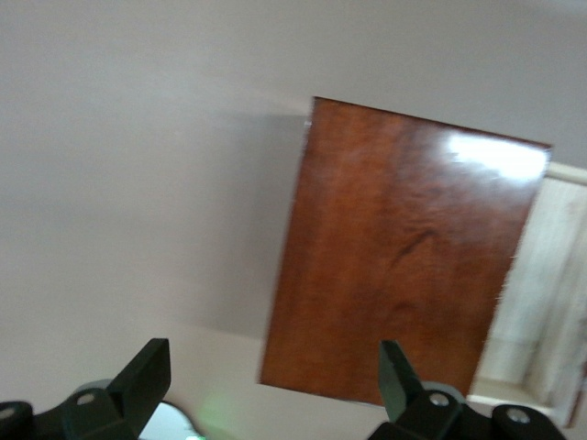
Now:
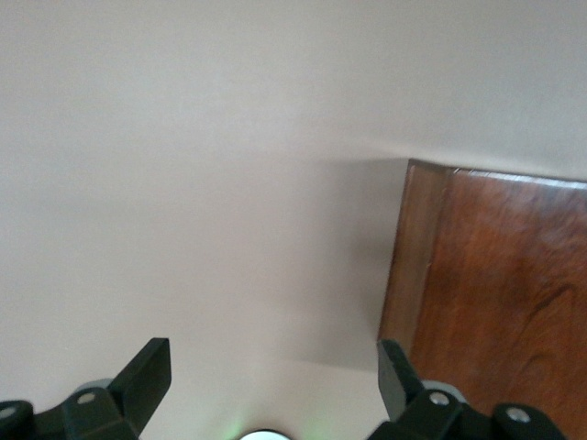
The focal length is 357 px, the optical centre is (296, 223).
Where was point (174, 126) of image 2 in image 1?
[71, 62]
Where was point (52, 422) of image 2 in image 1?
on the gripper
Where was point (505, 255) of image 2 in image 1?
[370, 195]
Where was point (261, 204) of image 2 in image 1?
[161, 154]
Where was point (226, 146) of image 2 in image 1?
[126, 89]
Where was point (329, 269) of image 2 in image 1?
[229, 228]
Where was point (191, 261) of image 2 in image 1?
[84, 212]
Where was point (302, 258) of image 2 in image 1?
[201, 214]
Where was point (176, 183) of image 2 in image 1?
[71, 125]
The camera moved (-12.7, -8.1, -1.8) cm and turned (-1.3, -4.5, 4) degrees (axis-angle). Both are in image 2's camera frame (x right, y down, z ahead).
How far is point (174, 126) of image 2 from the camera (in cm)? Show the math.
In image 1: (71, 62)
Lens distortion: small
With the camera's turn undone = (71, 62) rotated by (1.3, 4.5, -4) degrees = (96, 74)
Disparity in x = 96 − 174 = -78 px
Pixels from centre = 96 − 296 = -200 px
Depth = (focal length × move right − pixels from centre × move ahead) ÷ disparity = (357 × (-12.7) − (-200) × (-1.8)) ÷ (-78) = (-4533.9 − 360) ÷ (-78) = -4893.9 ÷ (-78) = 62.7 cm
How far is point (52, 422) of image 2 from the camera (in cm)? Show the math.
In image 1: it moves with the camera, so can't triangulate
Depth ≈ 10.1 cm
